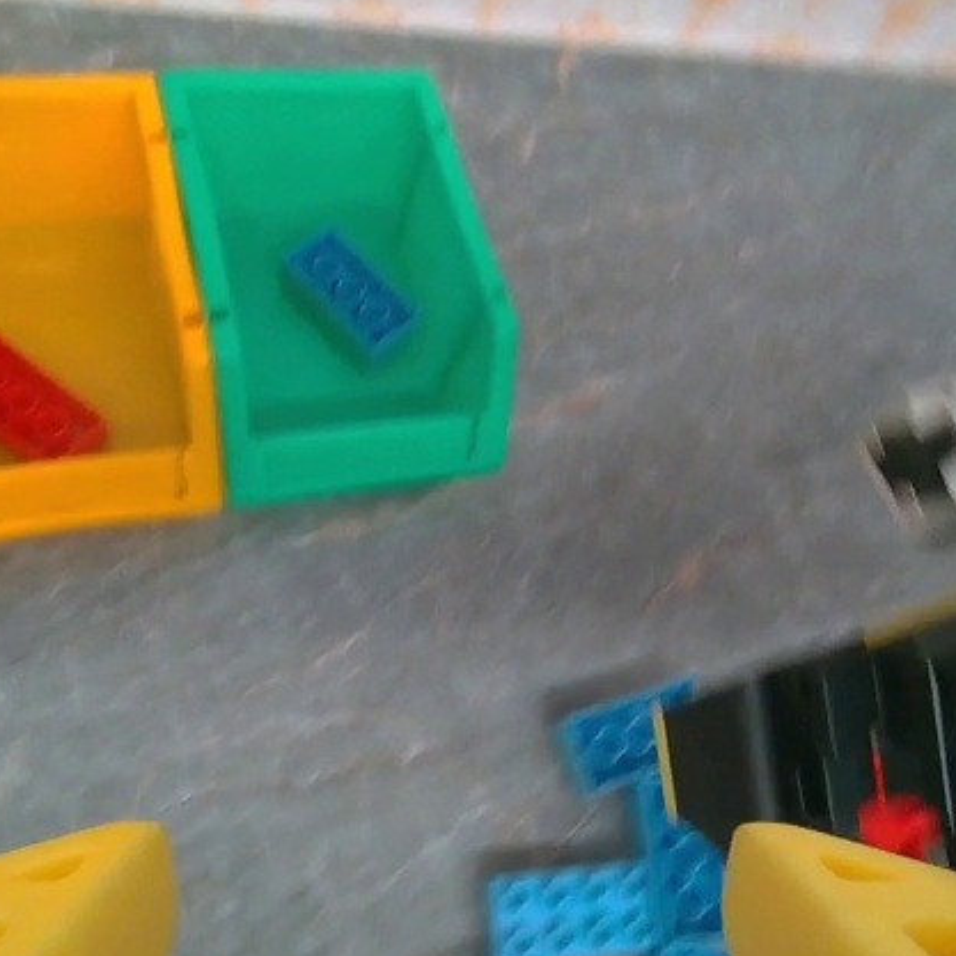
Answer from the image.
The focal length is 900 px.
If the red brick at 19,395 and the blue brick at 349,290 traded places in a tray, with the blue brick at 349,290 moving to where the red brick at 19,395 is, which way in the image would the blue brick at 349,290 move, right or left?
left
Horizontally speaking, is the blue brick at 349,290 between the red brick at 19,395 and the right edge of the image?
yes
